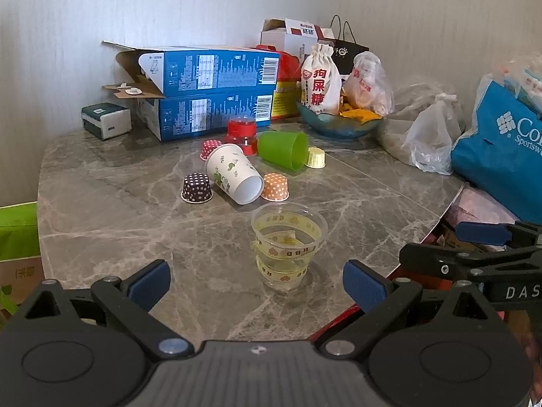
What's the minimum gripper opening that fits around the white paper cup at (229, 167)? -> 5.9 centimeters
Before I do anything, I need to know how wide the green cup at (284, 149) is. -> 6.6 centimeters
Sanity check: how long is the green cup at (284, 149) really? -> 9.8 centimeters
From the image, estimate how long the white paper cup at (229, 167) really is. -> 10.0 centimeters
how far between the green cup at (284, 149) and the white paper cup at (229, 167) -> 13.7 centimeters
